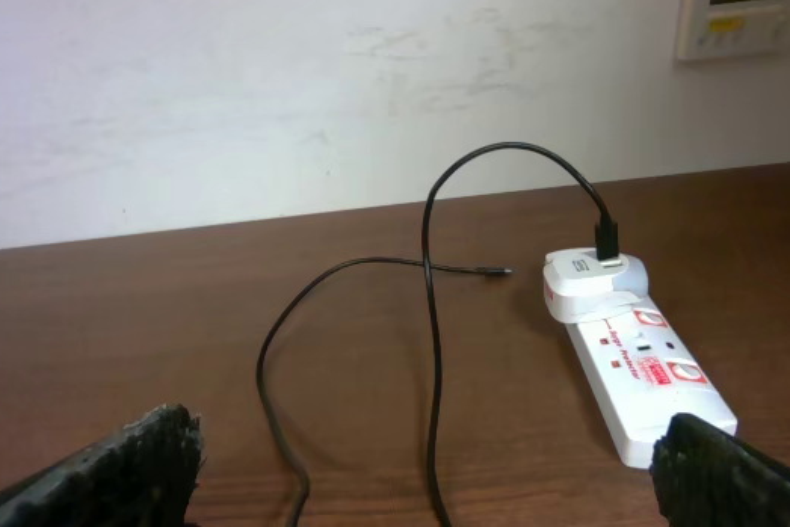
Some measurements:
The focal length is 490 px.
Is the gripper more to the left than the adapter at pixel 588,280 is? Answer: yep
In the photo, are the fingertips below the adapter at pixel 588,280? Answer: Yep.
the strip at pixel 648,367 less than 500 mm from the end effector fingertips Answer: yep
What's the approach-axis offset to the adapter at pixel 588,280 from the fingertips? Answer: The axial distance from the jaws to the adapter at pixel 588,280 is 23.3 cm.
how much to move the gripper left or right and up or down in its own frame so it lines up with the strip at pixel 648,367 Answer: To center the strip at pixel 648,367 on the tool axis, the gripper moves 13.4 cm to the right and 12.0 cm down.
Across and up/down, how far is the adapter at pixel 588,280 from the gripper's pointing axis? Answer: To line the gripper up with the adapter at pixel 588,280 in its own frame, it should move 10.7 cm to the right and 8.8 cm down.
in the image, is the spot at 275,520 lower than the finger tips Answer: Yep.
